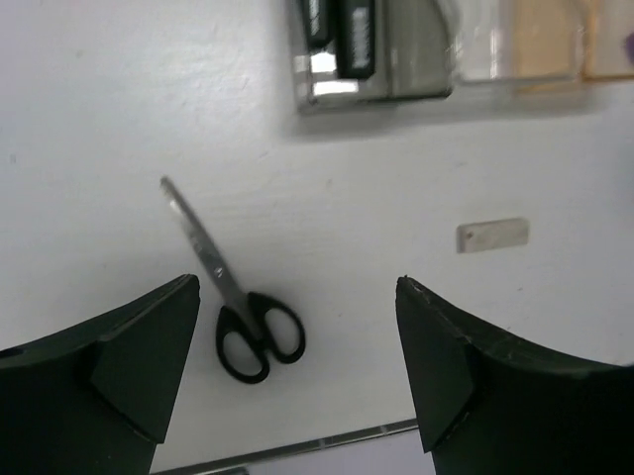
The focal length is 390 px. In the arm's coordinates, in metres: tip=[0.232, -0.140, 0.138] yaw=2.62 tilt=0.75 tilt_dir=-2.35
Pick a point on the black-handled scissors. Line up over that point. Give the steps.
Black-handled scissors: at (243, 312)
Spot straight below the gripper: (261, 236)
Error right in the picture ≈ -0.014 m
Error up in the picture ≈ -0.054 m
Picture right, in the arm's axes = (cos(yaw), sin(yaw)) = (cos(2.62), sin(2.62)) = (-0.867, 0.498)
Picture up, in the arm's axes = (-sin(yaw), cos(yaw)) = (-0.498, -0.867)
Move = error right × picture right + error up × picture up = -0.014 × (-0.867, 0.498) + (-0.054) × (-0.498, -0.867) = (0.039, 0.040) m
Target = tip + move = (0.232, -0.140) + (0.039, 0.040) = (0.271, -0.100) m
Length of the move = √(0.039² + 0.040²) = 0.056 m
Already lined up (within 0.02 m)? 0.056 ≥ 0.02, so no
